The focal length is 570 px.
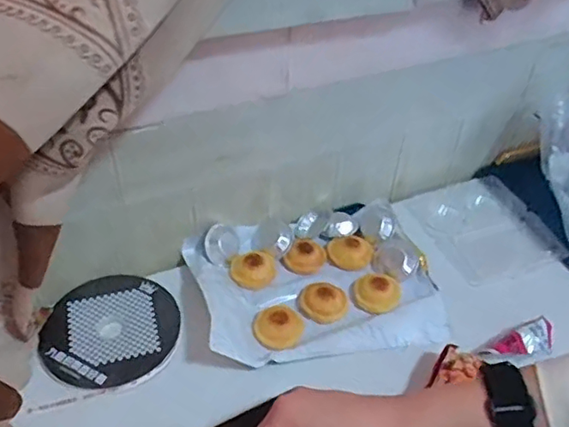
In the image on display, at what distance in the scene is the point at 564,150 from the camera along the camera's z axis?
2.973 ft

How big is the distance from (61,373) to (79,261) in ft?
0.49

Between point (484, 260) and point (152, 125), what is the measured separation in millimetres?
541

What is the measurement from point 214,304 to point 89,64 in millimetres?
353

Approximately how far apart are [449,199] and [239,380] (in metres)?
0.50

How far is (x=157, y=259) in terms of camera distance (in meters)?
0.83

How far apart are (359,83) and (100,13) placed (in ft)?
1.38

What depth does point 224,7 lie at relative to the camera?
60.2 cm

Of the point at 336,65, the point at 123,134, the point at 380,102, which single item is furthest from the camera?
the point at 380,102

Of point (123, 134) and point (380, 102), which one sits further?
point (380, 102)

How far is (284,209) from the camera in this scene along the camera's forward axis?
0.89m

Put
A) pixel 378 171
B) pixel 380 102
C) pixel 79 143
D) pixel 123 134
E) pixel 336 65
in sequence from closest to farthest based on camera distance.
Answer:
1. pixel 79 143
2. pixel 123 134
3. pixel 336 65
4. pixel 380 102
5. pixel 378 171

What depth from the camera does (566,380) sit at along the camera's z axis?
1.184 feet

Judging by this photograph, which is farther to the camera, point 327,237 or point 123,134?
point 327,237

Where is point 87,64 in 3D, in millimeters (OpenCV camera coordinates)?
(-172, -130, 496)

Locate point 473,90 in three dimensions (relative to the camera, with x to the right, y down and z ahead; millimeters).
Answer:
(308, -200, 934)

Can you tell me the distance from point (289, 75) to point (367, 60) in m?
0.12

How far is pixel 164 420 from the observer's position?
2.175 feet

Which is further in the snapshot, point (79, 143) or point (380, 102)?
point (380, 102)

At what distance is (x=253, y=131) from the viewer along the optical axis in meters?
0.78

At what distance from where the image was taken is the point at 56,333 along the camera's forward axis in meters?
0.75

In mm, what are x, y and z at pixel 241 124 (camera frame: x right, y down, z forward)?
(-58, -119, 762)

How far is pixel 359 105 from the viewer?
851mm
